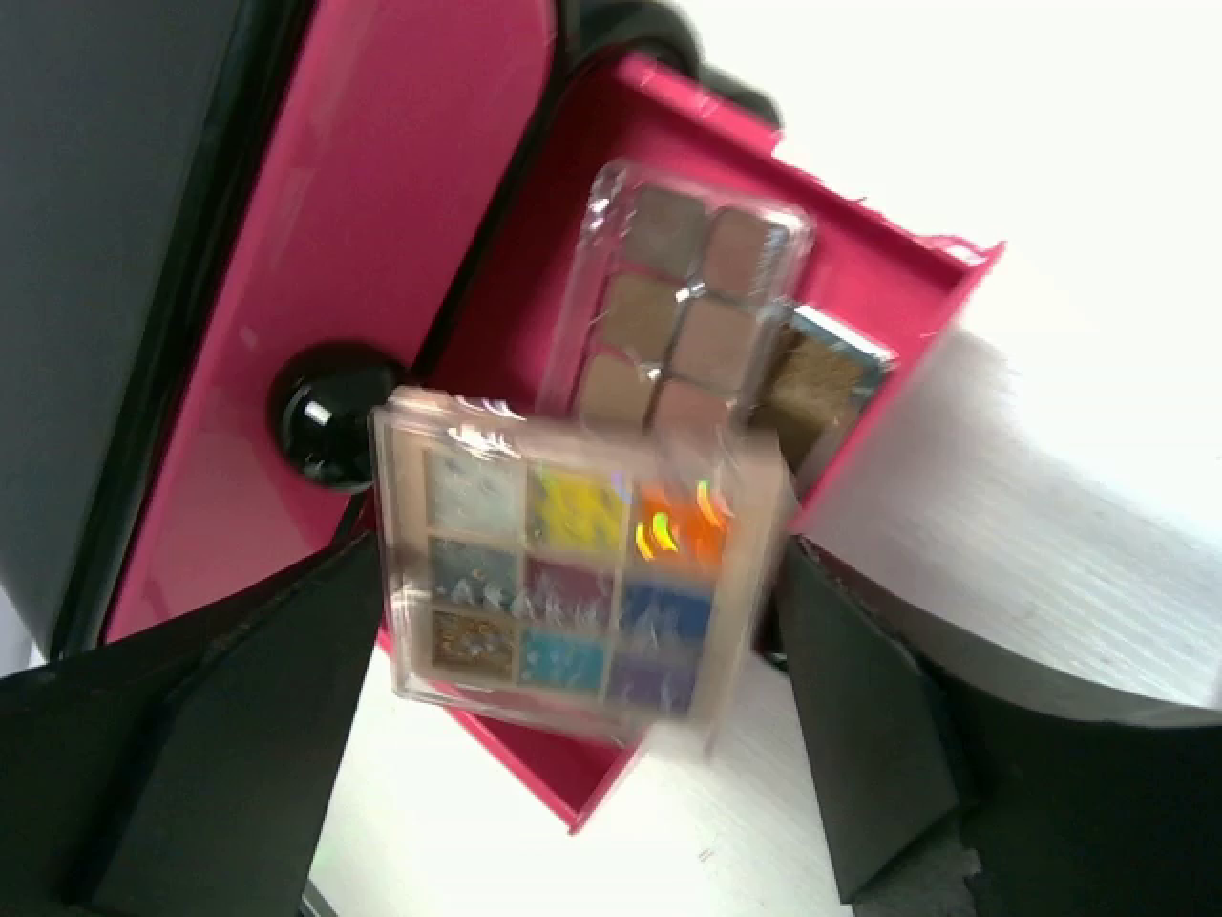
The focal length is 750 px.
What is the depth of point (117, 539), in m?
0.143
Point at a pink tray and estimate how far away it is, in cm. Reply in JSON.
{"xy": [898, 285], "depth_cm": 16.1}
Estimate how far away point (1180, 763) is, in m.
0.046
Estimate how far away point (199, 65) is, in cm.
11.0
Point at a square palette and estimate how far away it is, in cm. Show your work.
Position in the image: (587, 602)
Endpoints: (384, 546), (758, 597)
Size in pixels = sqrt((758 - 384)^2 + (597 - 546)^2) = 377 px
Physical size ≈ 7.1 cm
Distance from the camera = focal length * physical size / size in pixels = 750 * 7.1 / 377 = 14.1 cm
